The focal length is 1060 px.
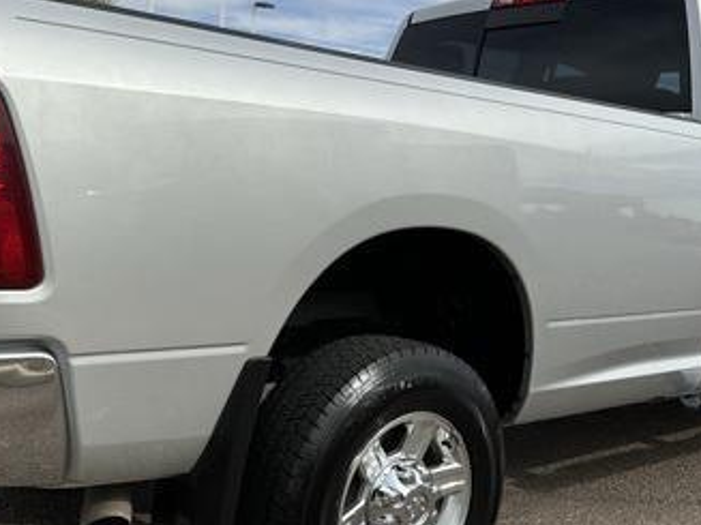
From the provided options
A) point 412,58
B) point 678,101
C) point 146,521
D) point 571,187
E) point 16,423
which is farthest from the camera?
point 412,58

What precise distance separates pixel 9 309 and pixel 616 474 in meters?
3.13

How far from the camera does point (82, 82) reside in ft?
6.69

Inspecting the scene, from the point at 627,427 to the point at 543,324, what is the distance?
2.43 m

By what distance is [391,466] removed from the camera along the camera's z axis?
2.69 m

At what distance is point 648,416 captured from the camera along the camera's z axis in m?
5.51

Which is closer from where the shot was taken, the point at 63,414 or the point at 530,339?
the point at 63,414

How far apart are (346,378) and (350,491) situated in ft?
1.13

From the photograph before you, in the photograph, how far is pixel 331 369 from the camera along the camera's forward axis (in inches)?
98.8

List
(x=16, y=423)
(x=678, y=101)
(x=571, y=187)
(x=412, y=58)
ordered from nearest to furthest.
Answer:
(x=16, y=423) → (x=571, y=187) → (x=678, y=101) → (x=412, y=58)

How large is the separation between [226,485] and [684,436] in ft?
11.2

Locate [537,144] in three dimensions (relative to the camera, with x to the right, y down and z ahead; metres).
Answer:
(0.51, -0.32, 2.93)

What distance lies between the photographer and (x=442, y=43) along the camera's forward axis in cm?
480

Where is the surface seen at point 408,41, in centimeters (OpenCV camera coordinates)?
(27, -103, 505)

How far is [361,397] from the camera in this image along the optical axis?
2485 mm

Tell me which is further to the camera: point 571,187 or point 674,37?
point 674,37

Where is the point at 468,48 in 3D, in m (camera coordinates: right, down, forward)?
(0.51, -0.92, 4.68)

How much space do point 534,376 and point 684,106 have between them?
1332mm

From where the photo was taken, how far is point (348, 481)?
253 cm

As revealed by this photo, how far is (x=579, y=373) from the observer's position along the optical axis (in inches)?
130

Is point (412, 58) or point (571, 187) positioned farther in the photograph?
point (412, 58)

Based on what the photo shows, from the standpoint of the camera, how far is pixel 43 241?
2013 millimetres

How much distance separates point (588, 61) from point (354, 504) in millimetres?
2327
